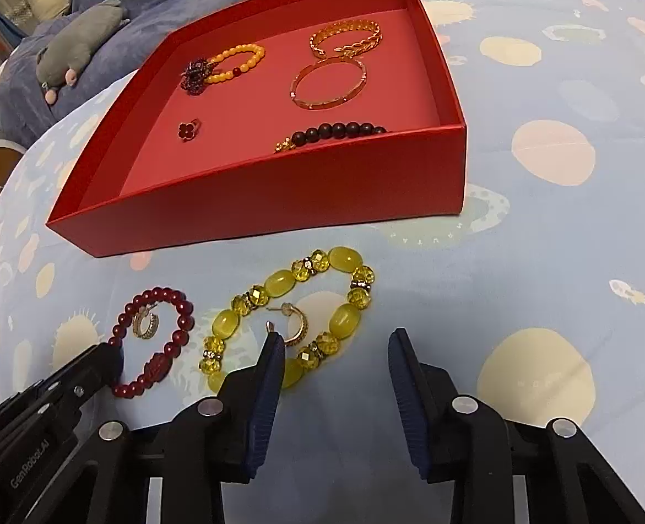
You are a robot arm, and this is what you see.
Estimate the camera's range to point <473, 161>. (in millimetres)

That's 149 mm.

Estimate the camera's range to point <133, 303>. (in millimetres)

That's 172 mm.

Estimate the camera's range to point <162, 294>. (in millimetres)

That's 168 mm.

